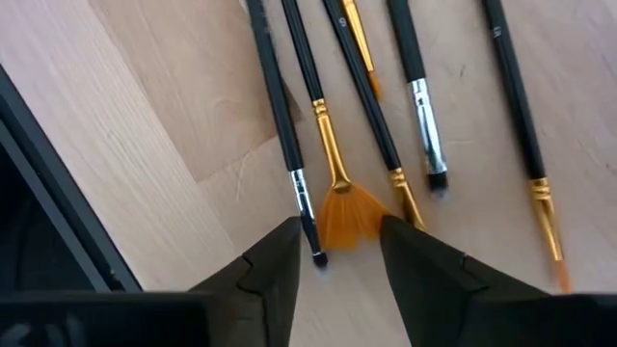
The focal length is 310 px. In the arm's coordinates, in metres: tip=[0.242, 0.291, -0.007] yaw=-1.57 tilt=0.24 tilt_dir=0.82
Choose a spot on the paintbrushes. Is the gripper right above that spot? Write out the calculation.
Paintbrushes: pixel (371, 107)
Where the gripper would land: (339, 228)
Offset right in the picture ≈ 0.009 m
Offset up in the picture ≈ 0.041 m
Picture right, in the arm's axes = (cos(yaw), sin(yaw)) = (cos(-1.57), sin(-1.57)) = (0.001, -1.000)
Picture up, in the arm's axes = (-sin(yaw), cos(yaw)) = (1.000, 0.001)
Move = offset right · picture right + offset up · picture up = 0.009 · (0.001, -1.000) + 0.041 · (1.000, 0.001) = (0.041, -0.009) m
Target = tip + move = (0.242, 0.291) + (0.041, -0.009) = (0.283, 0.282) m
Distance to move = √(0.041² + (-0.009)²) = 0.042 m
Lined up (within 0.02 m)? 0.042 ≥ 0.02, so no
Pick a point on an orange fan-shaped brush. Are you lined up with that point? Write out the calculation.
Orange fan-shaped brush: pixel (343, 208)
Where the gripper would land: (339, 228)
Offset right in the picture ≈ 0.001 m
Offset up in the picture ≈ 0.008 m
Picture right, in the arm's axes = (cos(yaw), sin(yaw)) = (cos(-1.57), sin(-1.57)) = (0.001, -1.000)
Picture up, in the arm's axes = (-sin(yaw), cos(yaw)) = (1.000, 0.001)
Move = offset right · picture right + offset up · picture up = 0.001 · (0.001, -1.000) + 0.008 · (1.000, 0.001) = (0.008, -0.001) m
Target = tip + move = (0.242, 0.291) + (0.008, -0.001) = (0.250, 0.290) m
Distance to move = √(0.008² + (-0.001)²) = 0.008 m
Lined up (within 0.02 m)? 0.008 < 0.02, so yes
